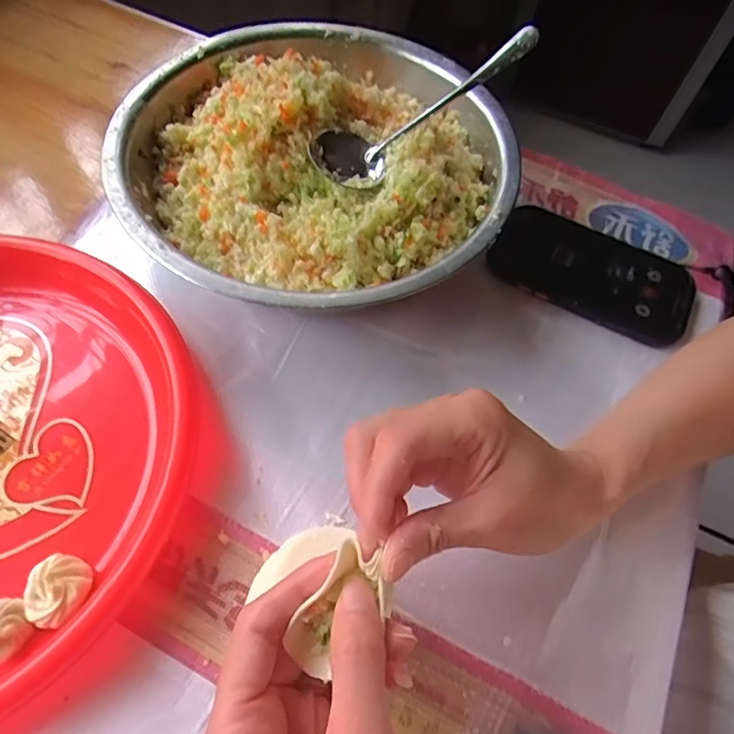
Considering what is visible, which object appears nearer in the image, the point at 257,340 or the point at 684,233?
the point at 257,340

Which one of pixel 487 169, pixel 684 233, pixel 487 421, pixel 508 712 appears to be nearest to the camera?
pixel 487 421

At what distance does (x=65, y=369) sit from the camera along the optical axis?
0.35 m

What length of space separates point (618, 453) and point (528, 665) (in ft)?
0.41

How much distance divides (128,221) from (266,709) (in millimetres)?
276

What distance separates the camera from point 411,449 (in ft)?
0.70

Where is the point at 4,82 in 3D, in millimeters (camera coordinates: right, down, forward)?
(-338, -265, 493)

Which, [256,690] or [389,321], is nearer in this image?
[256,690]

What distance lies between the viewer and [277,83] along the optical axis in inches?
14.16

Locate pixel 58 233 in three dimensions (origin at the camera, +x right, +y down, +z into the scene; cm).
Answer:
(-24.2, -10.5, 41.4)

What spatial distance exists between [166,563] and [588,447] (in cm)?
24.1

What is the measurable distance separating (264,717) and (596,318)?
1.113ft

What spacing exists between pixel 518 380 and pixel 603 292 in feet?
0.35

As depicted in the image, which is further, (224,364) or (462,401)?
(224,364)

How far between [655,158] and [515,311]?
184.3cm

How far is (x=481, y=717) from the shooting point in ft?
0.89

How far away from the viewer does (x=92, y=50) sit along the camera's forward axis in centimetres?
53.1

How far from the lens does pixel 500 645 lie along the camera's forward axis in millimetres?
289

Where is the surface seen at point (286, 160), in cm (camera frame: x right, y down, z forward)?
(-5.4, -13.9, 35.7)

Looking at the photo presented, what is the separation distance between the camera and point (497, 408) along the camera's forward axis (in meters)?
0.23

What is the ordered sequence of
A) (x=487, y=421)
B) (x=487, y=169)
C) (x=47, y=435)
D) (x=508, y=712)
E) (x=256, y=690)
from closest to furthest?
(x=256, y=690) → (x=487, y=421) → (x=508, y=712) → (x=47, y=435) → (x=487, y=169)

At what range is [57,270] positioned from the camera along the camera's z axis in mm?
354

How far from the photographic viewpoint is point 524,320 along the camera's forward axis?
1.299ft
